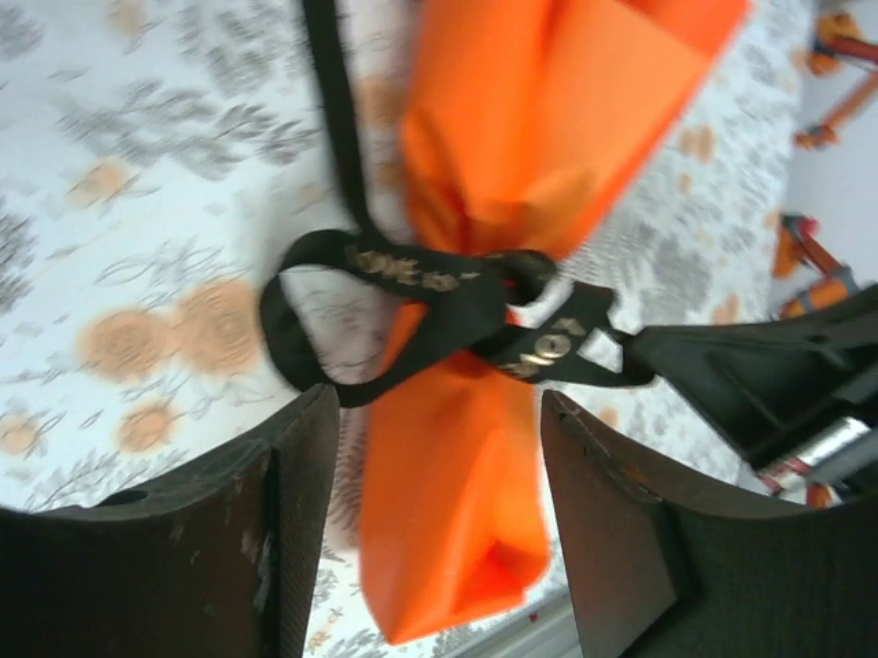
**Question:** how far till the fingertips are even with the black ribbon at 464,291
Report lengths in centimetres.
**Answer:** approx. 8.3cm

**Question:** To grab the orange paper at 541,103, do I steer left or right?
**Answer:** right

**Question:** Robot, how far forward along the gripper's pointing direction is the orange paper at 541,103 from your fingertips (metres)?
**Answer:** approx. 0.180m

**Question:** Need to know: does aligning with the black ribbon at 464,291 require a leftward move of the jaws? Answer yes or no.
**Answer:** no

